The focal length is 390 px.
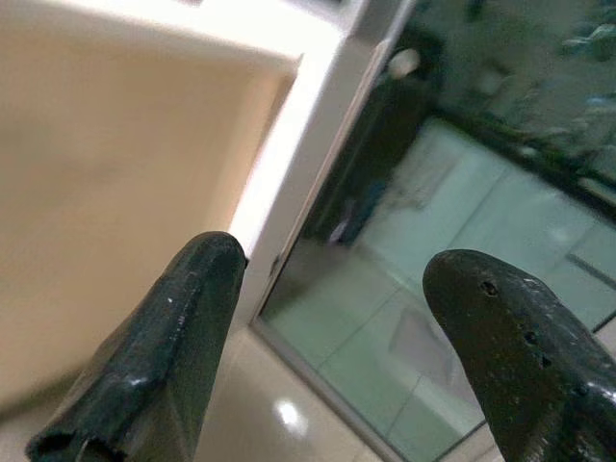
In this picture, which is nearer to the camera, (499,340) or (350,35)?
(499,340)

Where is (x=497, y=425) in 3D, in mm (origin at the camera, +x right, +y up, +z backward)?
(36, -37, -74)

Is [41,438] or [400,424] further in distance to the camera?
[400,424]

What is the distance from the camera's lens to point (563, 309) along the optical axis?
0.069 metres

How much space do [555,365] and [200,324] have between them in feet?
0.190

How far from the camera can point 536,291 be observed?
2.83 inches

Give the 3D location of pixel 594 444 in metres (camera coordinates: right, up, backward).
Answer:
(0.040, -0.030, -0.055)

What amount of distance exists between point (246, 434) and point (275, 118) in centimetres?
69.7

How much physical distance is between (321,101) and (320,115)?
0.031 meters

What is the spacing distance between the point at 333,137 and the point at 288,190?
0.153 metres

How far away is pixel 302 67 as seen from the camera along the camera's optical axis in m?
0.707

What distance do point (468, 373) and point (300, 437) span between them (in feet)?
3.132

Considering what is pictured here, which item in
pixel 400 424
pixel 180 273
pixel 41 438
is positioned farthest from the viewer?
pixel 400 424

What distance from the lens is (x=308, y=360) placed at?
3.538ft

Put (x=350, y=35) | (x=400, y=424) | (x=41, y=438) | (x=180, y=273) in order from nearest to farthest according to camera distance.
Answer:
(x=41, y=438) < (x=180, y=273) < (x=350, y=35) < (x=400, y=424)

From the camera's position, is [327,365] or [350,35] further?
[327,365]

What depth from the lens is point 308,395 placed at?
3.301ft

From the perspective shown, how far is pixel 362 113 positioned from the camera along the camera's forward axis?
1.031 meters

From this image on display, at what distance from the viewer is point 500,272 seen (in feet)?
0.254

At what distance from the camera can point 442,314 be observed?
0.096 m

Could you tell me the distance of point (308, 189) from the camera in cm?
91.0

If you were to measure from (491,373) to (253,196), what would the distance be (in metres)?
0.774

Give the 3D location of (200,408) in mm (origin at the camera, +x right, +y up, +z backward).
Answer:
(-20, -34, -73)
